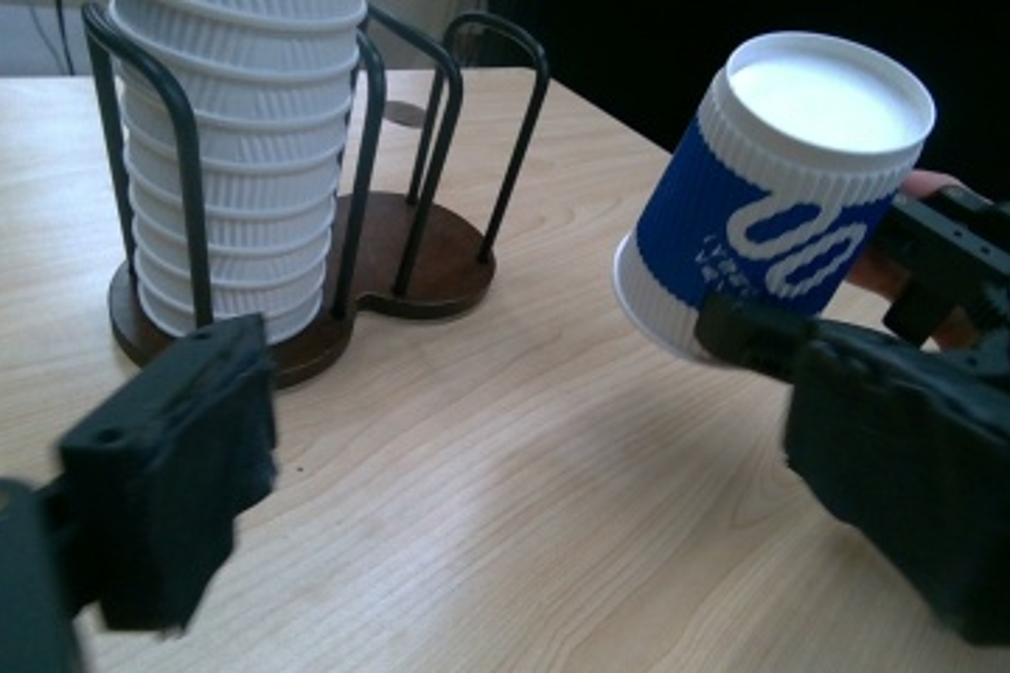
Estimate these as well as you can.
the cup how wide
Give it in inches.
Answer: 2.5 inches
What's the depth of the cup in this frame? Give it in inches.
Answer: 6.8 inches
